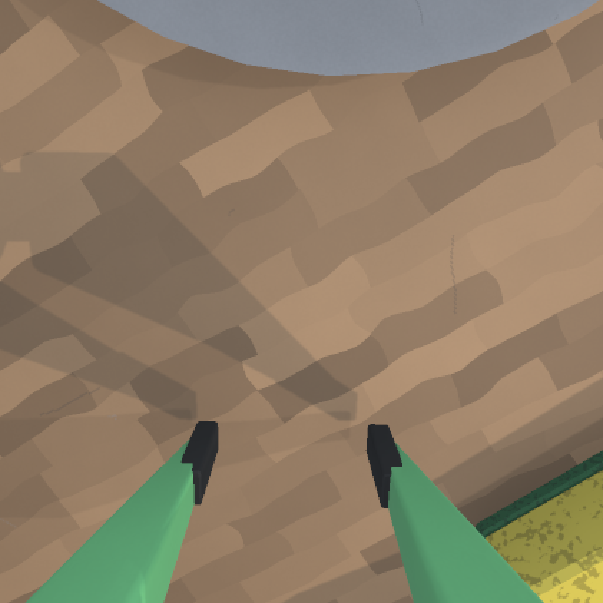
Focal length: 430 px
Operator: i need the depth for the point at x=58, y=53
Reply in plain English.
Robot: 4.8 in.
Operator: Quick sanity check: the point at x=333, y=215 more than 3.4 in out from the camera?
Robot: yes
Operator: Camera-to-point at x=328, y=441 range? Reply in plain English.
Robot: 6.2 in.
